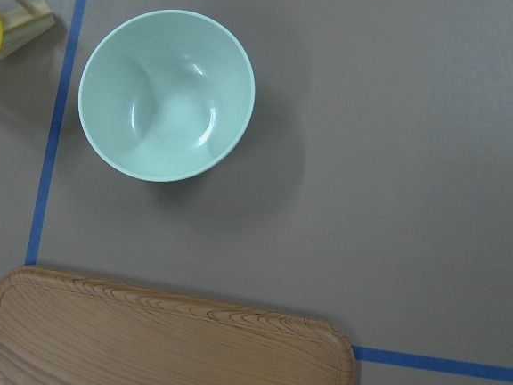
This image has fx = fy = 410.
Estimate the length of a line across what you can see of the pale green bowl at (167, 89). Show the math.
Physical size ≈ 13.4 cm
Edge pixels: (78, 96), (254, 96)
Size in pixels = 254 - 78 = 176 px
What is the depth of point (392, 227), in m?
0.33
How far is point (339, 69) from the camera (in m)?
0.36
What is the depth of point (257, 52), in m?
0.37
